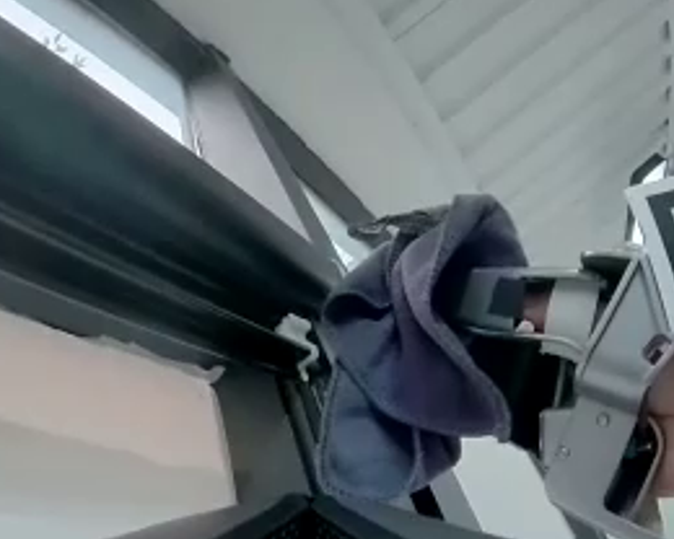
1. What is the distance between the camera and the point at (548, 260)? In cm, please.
252.8
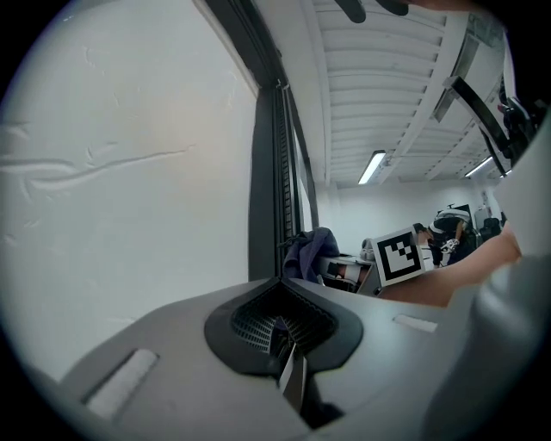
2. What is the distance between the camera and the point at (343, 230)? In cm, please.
296.1
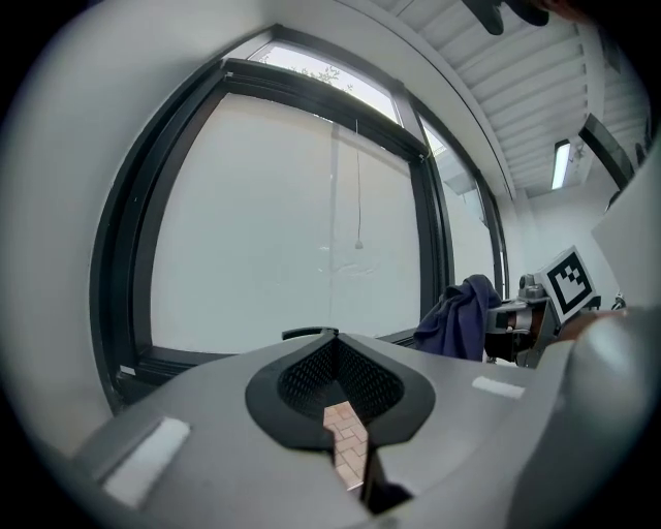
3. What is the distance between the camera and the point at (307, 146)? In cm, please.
39.8
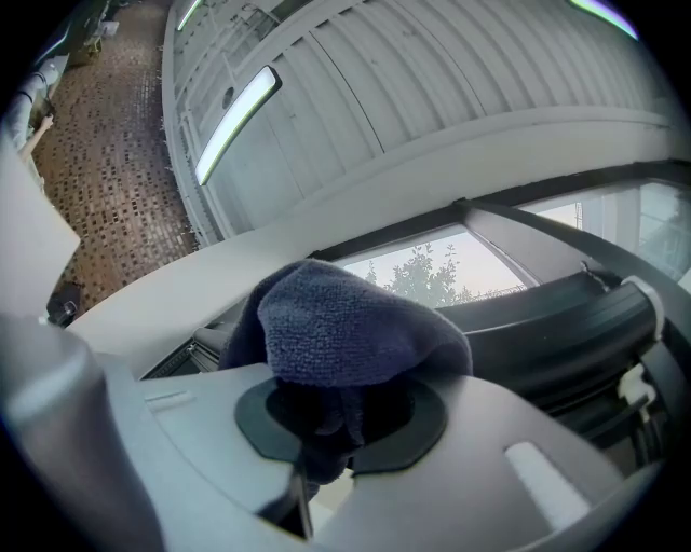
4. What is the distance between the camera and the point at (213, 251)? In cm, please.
58.3
